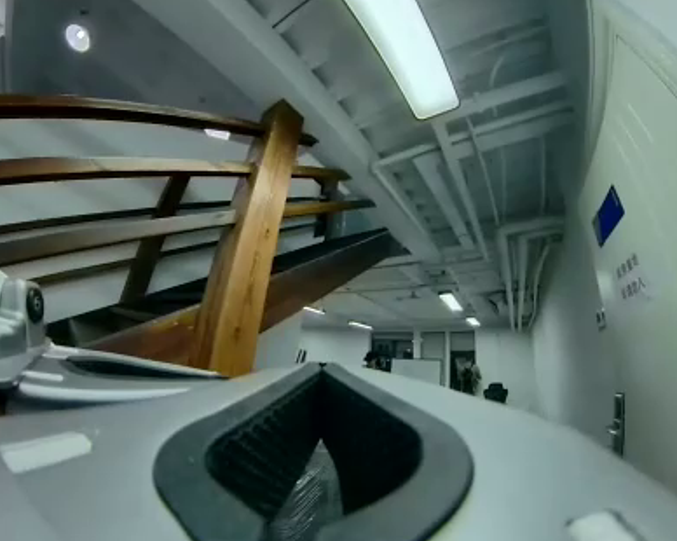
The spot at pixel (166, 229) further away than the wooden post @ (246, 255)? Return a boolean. False
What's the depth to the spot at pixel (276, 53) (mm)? 840 mm
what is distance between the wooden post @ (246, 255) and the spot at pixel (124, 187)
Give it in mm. 1622 mm
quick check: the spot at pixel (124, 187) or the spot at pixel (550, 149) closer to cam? The spot at pixel (550, 149)
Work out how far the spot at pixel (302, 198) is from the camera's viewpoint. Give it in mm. 3126 mm
